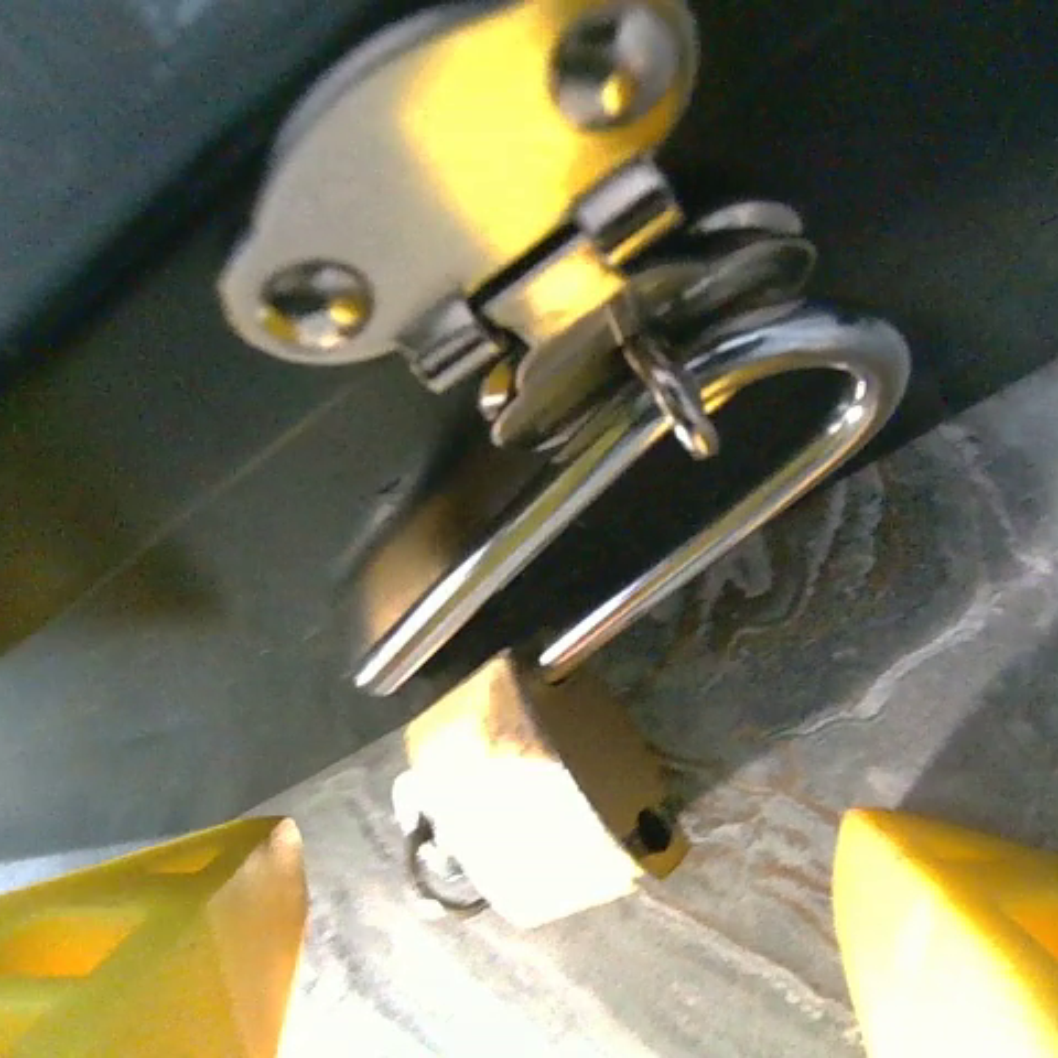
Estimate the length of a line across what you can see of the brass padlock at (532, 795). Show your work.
True span ≈ 2.9 cm
Edges: (454, 688), (609, 902)
Span in the image = √((609 - 454)² + (902 - 688)²) = 264 px
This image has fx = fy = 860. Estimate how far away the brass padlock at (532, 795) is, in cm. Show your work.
Depth = focal length × true span / span in the image = 860 × 2.9 / 264 = 9.4 cm
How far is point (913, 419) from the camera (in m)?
0.093
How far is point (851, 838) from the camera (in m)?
0.088
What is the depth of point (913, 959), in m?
0.074
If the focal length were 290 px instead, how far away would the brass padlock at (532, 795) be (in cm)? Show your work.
Depth = focal length × true span / span in the image = 290 × 2.9 / 264 = 3.2 cm
